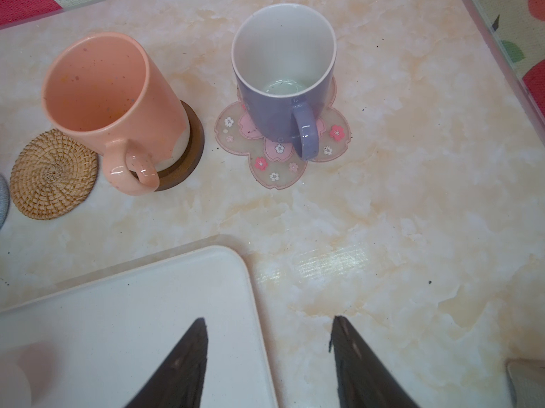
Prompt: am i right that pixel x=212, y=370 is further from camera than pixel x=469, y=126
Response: no

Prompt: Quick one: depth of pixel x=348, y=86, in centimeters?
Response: about 28.2 centimeters

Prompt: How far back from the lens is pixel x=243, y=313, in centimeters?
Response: about 22.9 centimeters

